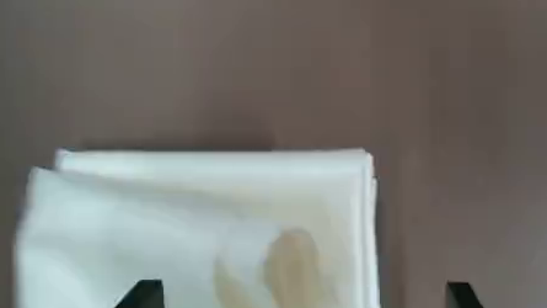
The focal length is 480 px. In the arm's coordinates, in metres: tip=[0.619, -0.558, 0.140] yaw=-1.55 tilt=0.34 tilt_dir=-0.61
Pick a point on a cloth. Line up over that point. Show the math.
Cloth: at (258, 240)
Going straight down, the gripper lands at: (278, 250)
Error right in the image ≈ -0.012 m
Error up in the image ≈ 0.006 m
Image right, in the arm's axes = (cos(yaw), sin(yaw)) = (cos(-1.55), sin(-1.55)) = (0.021, -1.000)
Image up, in the arm's axes = (-sin(yaw), cos(yaw)) = (1.000, 0.021)
Move = error right × image right + error up × image up = -0.012 × (0.021, -1.000) + 0.006 × (1.000, 0.021) = (0.006, 0.012) m
New position = tip + move = (0.619, -0.558) + (0.006, 0.012) = (0.625, -0.546) m
Length of the move = √(0.006² + 0.012²) = 0.013 m
Lined up before the move (within 0.02 m)? 0.013 < 0.02, so yes
